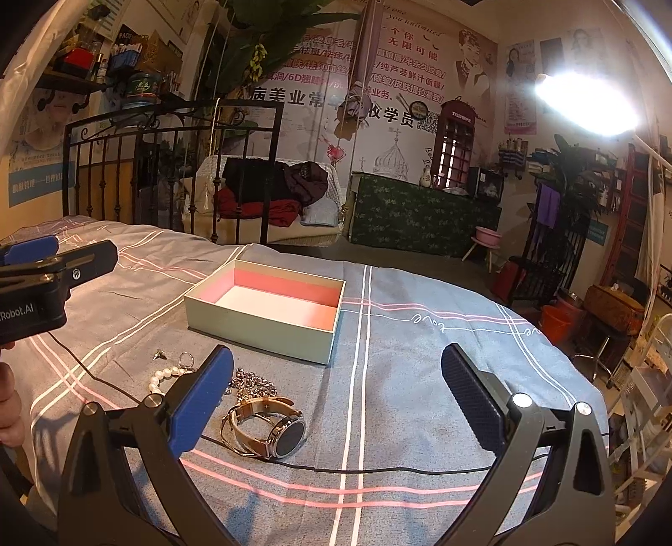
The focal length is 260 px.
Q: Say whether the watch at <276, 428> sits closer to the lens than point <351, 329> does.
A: yes
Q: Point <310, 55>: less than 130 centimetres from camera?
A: no
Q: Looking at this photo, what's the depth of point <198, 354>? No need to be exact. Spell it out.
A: twenty-six centimetres
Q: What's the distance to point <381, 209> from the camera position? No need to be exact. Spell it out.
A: two hundred fifty-six centimetres
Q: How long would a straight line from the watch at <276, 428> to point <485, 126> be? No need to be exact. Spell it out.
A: three hundred ninety-four centimetres
